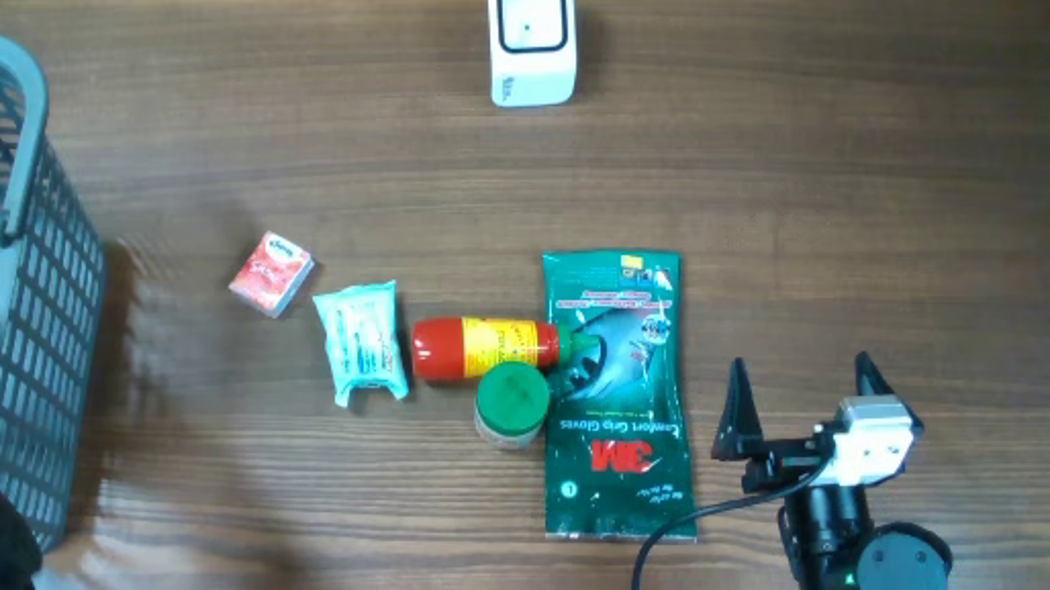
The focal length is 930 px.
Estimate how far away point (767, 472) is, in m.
0.677
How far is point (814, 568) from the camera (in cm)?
66.5
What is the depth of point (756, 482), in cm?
70.4
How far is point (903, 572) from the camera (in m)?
0.584
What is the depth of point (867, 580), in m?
0.582
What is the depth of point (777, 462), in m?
0.676
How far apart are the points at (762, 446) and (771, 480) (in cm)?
3.4
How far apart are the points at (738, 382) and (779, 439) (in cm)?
5.7
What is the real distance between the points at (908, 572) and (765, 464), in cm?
12.5
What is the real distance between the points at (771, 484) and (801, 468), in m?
0.043
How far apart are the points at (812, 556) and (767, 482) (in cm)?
6.4
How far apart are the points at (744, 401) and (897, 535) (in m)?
0.150
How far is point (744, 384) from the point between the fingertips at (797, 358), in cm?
6.0
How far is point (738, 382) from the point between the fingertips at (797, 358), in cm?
6.2
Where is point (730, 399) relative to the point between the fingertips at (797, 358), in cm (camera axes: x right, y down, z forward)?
-5.4, 3.2, -0.3
